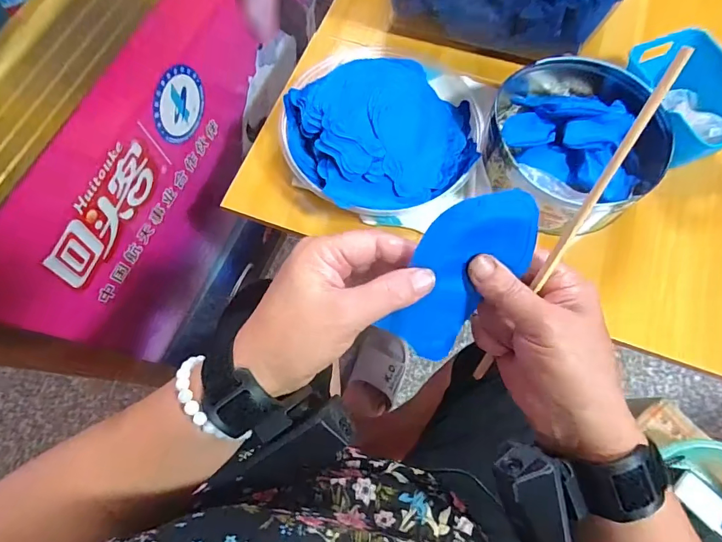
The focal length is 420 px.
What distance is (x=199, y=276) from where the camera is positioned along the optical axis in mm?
658

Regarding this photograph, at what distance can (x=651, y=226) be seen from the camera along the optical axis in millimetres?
485

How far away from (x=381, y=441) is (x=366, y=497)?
0.342 meters

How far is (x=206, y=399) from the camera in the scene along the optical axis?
0.772ft

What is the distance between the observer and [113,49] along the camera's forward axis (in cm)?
37.7

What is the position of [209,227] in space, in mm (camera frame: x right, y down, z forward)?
(-234, -67, 650)

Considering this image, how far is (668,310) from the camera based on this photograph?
1.491 feet

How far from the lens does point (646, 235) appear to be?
48.0cm

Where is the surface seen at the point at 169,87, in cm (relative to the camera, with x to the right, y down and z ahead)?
(-21.7, -20.8, 47.7)

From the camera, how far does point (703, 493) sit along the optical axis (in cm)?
65.6

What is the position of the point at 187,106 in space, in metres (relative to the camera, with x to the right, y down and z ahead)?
(-0.212, -0.202, 0.515)

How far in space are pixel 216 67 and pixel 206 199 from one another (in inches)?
7.83

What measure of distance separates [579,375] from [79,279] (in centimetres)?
48.1

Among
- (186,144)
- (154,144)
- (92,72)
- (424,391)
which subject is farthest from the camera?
(424,391)

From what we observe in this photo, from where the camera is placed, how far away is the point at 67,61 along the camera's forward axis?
1.106 feet

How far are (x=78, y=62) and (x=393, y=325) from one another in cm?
33.7

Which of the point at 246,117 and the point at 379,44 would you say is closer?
the point at 379,44

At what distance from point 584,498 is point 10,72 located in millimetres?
475

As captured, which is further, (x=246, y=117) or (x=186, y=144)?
(x=246, y=117)

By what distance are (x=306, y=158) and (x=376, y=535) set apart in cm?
38.2

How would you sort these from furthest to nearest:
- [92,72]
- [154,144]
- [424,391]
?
[424,391] > [154,144] > [92,72]

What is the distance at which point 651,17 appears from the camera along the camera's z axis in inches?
22.68
